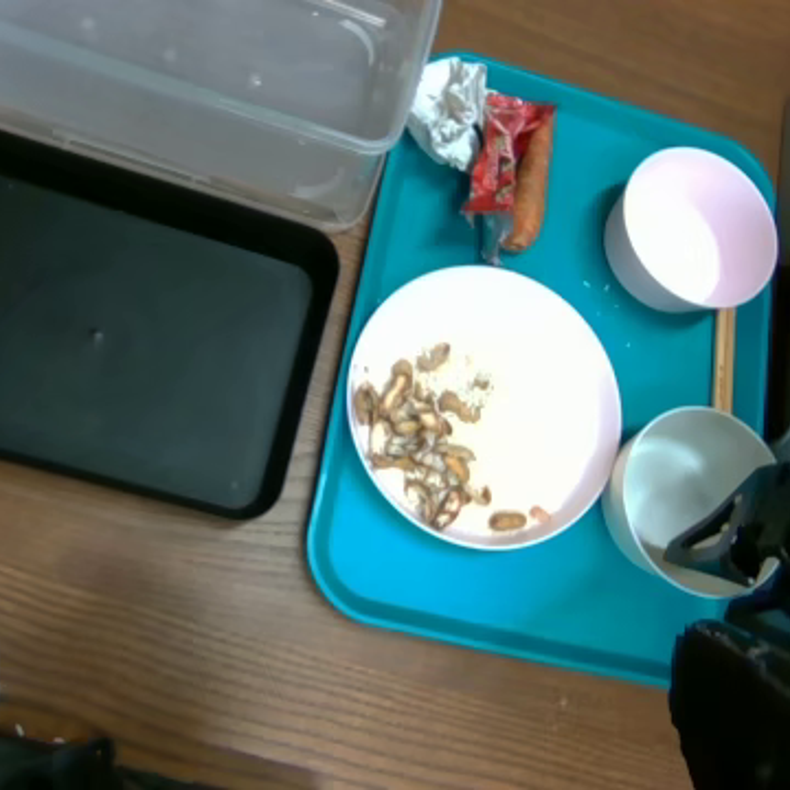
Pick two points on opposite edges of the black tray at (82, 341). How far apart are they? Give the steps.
Physical span ≈ 18.9 cm
Edges: (27, 462), (105, 165)
Span in pixels = √((105 − 27)² + (462 − 165)²) = 307 px
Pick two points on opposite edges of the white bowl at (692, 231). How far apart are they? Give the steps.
Physical span ≈ 12.1 cm
Edges: (654, 309), (734, 167)
Span in pixels = √((734 − 654)² + (309 − 167)²) = 163 px
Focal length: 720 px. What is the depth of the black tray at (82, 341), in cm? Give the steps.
Depth = focal length × physical span / span in pixels = 720 × 18.9 / 307 = 44.3 cm
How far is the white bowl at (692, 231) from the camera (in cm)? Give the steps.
Depth = focal length × physical span / span in pixels = 720 × 12.1 / 163 = 53.4 cm
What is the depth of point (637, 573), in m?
0.474
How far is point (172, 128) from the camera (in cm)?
43.4
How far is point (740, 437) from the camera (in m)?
0.462
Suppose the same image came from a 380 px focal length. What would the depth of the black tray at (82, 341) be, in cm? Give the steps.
Depth = focal length × physical span / span in pixels = 380 × 18.9 / 307 = 23.4 cm
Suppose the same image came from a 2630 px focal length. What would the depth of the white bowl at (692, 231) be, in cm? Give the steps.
Depth = focal length × physical span / span in pixels = 2630 × 12.1 / 163 = 195.2 cm
